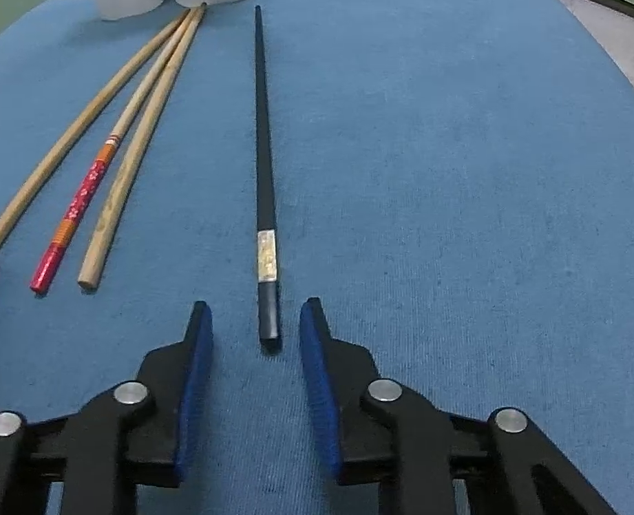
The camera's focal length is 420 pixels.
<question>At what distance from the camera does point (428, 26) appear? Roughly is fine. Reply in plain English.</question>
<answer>Close to 9in.</answer>
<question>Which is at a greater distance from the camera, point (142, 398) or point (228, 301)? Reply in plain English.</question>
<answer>Point (228, 301) is deeper.</answer>
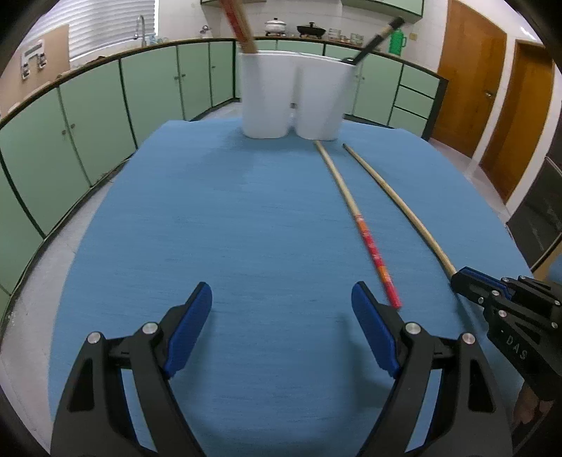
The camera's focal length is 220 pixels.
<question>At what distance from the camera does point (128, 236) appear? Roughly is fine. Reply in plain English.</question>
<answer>Close to 6in.</answer>
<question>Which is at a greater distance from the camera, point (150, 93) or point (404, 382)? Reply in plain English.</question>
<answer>Point (150, 93) is deeper.</answer>
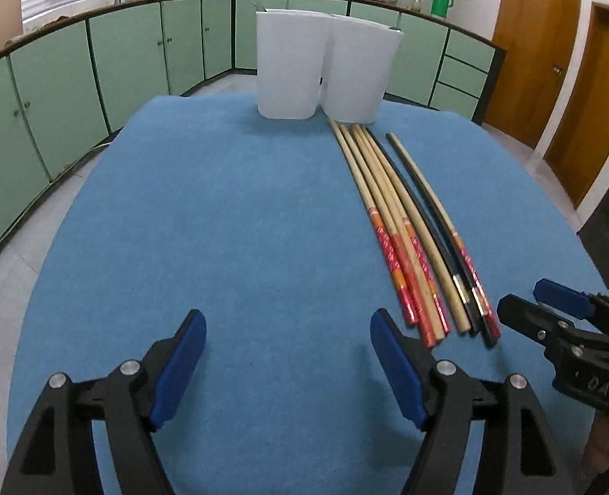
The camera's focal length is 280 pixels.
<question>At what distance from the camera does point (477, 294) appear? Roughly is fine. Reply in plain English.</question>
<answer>Close to 6in.</answer>
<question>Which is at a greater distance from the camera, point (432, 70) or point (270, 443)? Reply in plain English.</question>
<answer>Point (432, 70) is deeper.</answer>
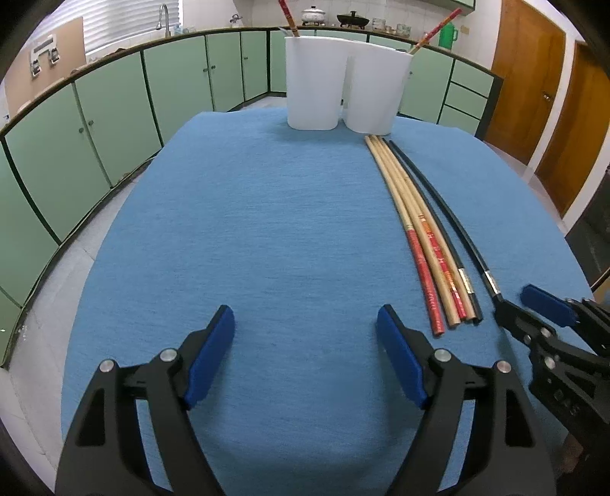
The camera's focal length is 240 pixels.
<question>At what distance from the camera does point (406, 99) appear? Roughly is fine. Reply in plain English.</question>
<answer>Close to 62in.</answer>
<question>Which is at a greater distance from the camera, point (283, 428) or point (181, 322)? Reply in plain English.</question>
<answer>Point (181, 322) is deeper.</answer>
